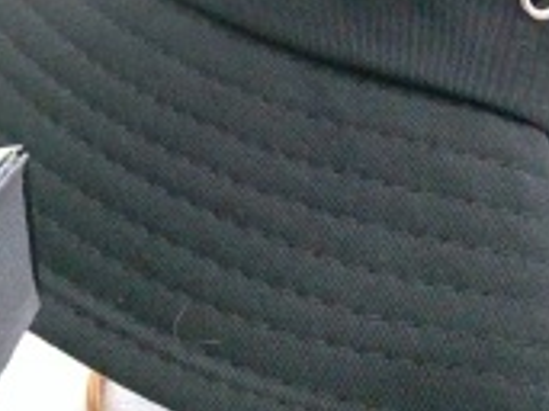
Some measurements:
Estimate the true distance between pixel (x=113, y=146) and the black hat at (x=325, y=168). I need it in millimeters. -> Approximately 40 millimetres.
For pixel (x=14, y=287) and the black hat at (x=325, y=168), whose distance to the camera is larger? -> The black hat at (x=325, y=168).
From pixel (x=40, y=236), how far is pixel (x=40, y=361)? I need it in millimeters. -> Approximately 179 millimetres.
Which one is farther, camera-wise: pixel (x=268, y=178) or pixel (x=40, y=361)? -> Pixel (x=40, y=361).
